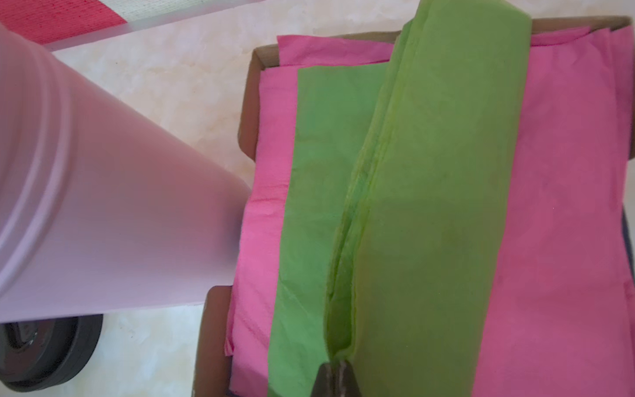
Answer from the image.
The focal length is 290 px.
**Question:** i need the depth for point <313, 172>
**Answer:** 18.4 cm

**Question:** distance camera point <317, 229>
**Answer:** 17.1 cm

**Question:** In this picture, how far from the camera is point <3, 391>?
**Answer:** 25.6 cm

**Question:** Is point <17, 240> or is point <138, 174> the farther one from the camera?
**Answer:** point <138, 174>

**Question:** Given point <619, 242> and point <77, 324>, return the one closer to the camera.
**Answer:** point <619, 242>

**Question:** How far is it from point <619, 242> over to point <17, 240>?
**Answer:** 23.6 cm

